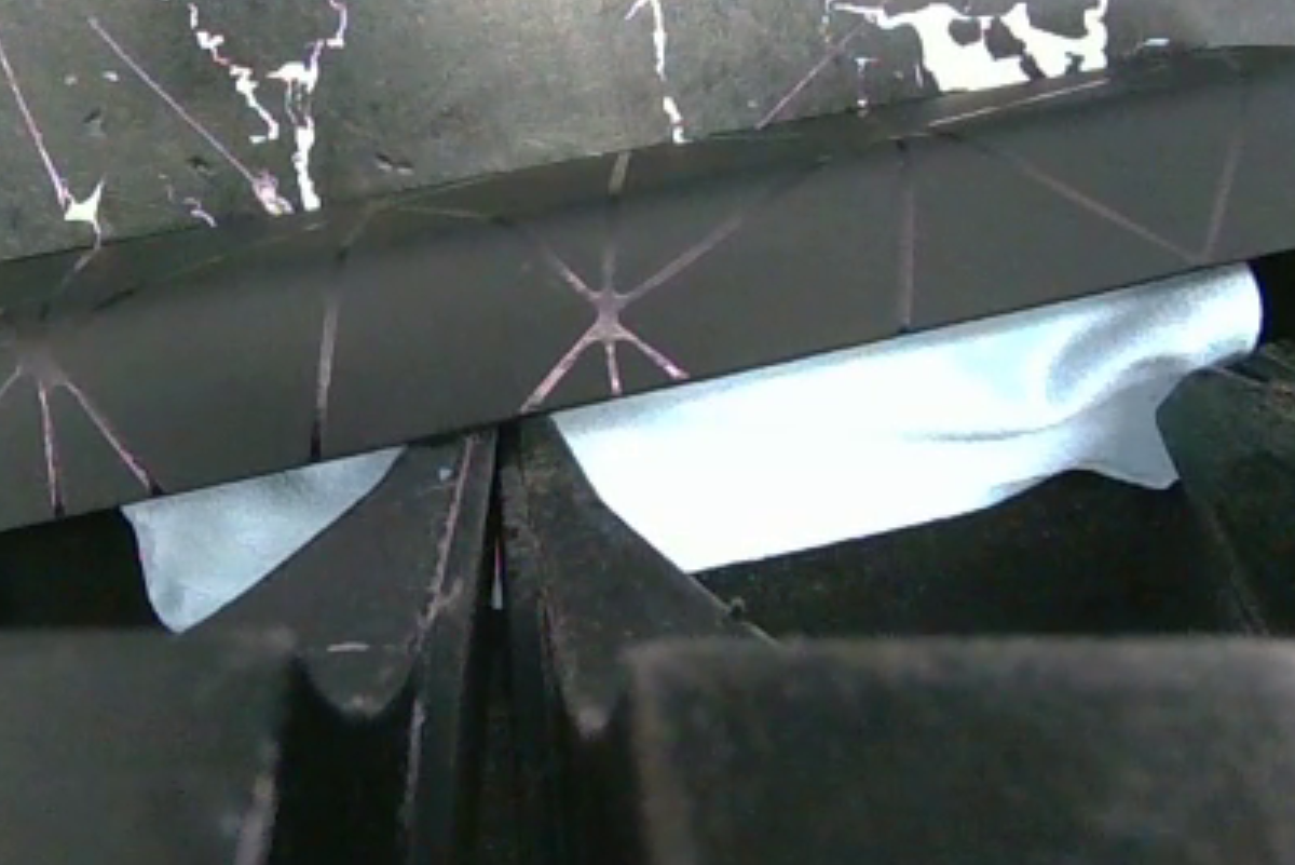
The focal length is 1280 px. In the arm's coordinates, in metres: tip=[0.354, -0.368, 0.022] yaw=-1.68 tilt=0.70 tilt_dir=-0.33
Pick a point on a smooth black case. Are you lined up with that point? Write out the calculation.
Smooth black case: at (636, 286)
Spot straight below the gripper: (490, 410)
Gap right in the image ≈ 0.009 m
Gap up in the image ≈ 0.021 m
Image right, in the arm's axes = (cos(yaw), sin(yaw)) = (cos(-1.68), sin(-1.68)) = (-0.109, -0.994)
Image up, in the arm's axes = (-sin(yaw), cos(yaw)) = (0.994, -0.109)
Move = gap right · image right + gap up · image up = 0.009 · (-0.109, -0.994) + 0.021 · (0.994, -0.109) = (0.020, -0.011) m
Goal = tip + move = (0.354, -0.368) + (0.020, -0.011) = (0.374, -0.379) m
Length of the move = √(0.020² + (-0.011)²) = 0.023 m
Lined up (within 0.02 m)? 0.023 ≥ 0.02, so no
